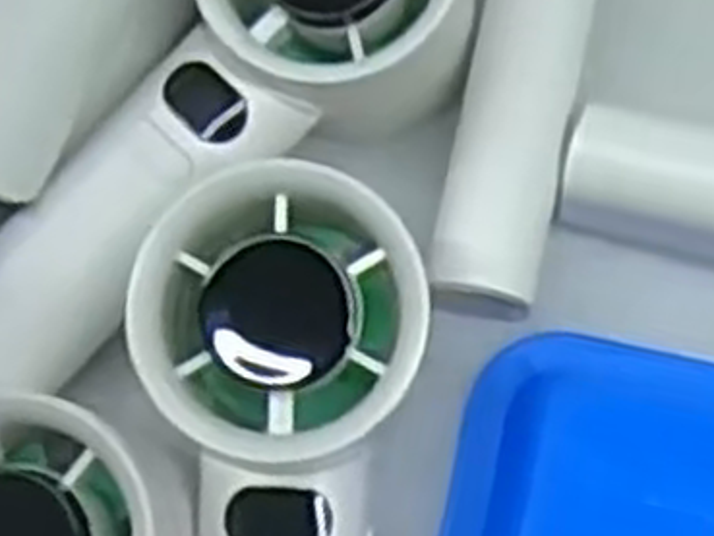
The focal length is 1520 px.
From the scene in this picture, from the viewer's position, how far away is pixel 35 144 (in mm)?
324

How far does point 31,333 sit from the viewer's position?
1.078 ft

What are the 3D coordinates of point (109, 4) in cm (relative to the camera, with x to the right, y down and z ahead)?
(-5.3, -5.6, 32.0)

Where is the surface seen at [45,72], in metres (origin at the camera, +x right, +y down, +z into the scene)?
(-0.066, -0.041, 0.319)

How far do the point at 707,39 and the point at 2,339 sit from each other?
0.178 m

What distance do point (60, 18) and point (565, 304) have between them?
12.9 cm

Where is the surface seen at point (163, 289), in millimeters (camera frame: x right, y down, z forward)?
(-38, 4, 297)

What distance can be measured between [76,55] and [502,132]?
0.093 meters

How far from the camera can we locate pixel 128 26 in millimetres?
325

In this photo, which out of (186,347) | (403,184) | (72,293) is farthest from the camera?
(403,184)

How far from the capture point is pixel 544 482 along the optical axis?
13.28 inches

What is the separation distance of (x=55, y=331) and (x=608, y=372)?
0.123 metres

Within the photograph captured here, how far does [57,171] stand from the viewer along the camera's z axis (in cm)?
32.8

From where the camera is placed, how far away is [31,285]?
32.8 cm

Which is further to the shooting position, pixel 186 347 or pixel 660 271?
pixel 660 271

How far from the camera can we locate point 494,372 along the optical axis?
1.122 ft

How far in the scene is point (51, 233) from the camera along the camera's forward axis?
0.328 m

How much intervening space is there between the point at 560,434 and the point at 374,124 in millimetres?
81

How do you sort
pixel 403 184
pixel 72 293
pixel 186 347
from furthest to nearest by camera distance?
1. pixel 403 184
2. pixel 72 293
3. pixel 186 347

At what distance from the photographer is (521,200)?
32.9 centimetres

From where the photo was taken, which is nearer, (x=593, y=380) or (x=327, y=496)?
(x=327, y=496)

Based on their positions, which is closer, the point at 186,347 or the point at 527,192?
the point at 186,347

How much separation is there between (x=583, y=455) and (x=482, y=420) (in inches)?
0.93
